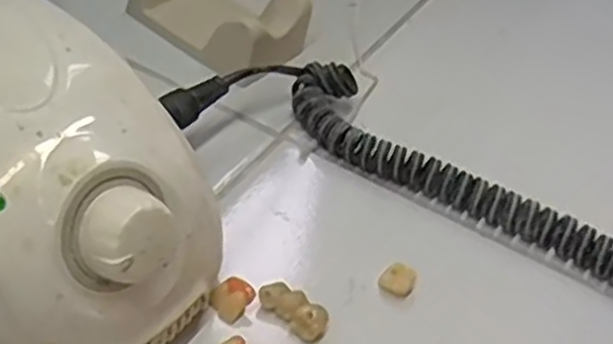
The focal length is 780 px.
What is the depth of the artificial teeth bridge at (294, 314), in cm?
28.0
